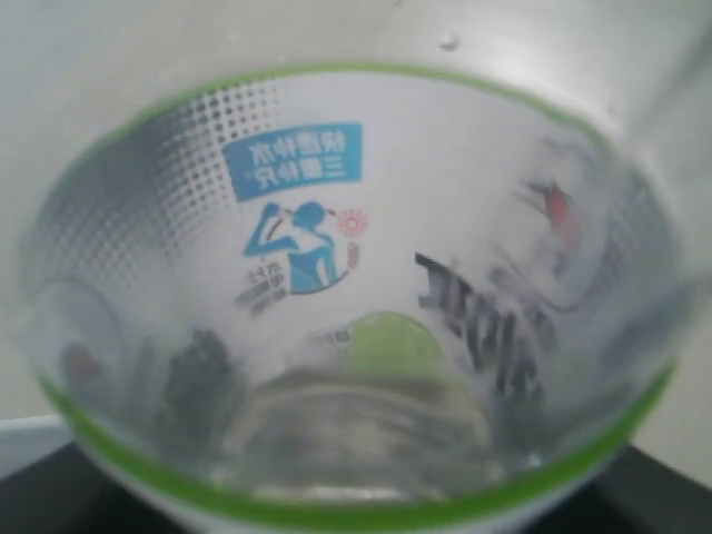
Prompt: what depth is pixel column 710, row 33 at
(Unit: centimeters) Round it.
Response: 35cm

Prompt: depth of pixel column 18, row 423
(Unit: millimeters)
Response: 203mm

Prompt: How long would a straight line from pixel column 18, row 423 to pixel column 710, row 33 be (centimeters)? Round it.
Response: 43cm

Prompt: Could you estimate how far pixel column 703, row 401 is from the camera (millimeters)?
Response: 173mm

